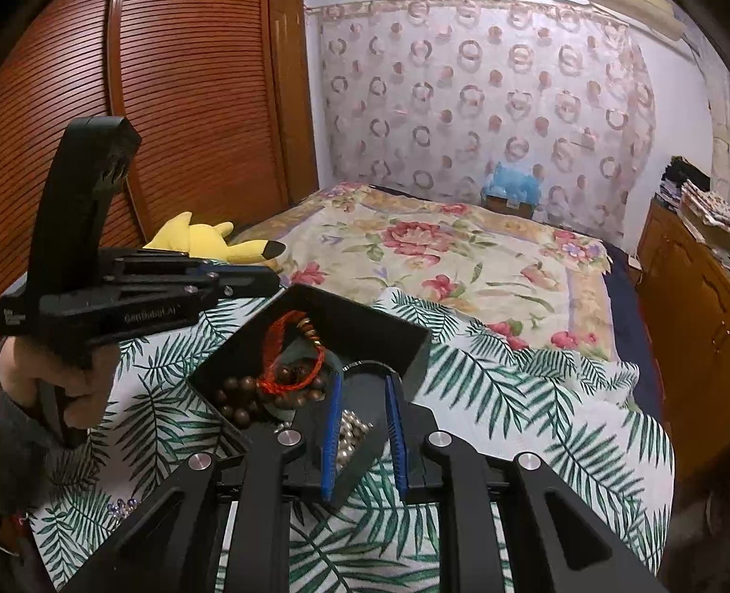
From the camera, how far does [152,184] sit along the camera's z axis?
2.416 feet

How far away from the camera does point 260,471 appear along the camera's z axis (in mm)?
61

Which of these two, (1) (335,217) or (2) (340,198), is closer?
(1) (335,217)

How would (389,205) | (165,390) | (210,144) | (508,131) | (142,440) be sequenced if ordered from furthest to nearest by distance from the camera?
1. (508,131)
2. (389,205)
3. (210,144)
4. (165,390)
5. (142,440)

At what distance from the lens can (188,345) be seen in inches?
10.95

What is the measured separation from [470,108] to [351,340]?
1.880 m

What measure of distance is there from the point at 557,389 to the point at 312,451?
0.224m

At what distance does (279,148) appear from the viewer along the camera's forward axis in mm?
1206

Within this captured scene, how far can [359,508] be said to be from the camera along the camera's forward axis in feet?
0.500

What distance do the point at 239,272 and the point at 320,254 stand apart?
31.86 inches

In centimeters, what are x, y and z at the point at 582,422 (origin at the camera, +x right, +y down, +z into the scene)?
(17.9, 10.0, 17.4)

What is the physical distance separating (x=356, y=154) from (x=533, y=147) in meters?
1.288

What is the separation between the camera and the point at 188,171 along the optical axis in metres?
0.849

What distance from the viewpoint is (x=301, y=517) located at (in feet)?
0.484

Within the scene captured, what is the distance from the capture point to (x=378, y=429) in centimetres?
15.3

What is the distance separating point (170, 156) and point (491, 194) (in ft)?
5.617

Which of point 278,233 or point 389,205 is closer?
point 278,233

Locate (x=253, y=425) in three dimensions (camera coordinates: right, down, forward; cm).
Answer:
(-8.8, 10.1, 20.2)

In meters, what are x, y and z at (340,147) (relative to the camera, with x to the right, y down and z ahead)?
(-0.190, -1.171, 2.086)

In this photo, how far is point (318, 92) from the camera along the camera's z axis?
1.853 m

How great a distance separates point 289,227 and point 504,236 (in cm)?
83.3

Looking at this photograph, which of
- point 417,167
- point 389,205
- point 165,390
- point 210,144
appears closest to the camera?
point 165,390

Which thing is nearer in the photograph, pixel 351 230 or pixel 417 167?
pixel 351 230
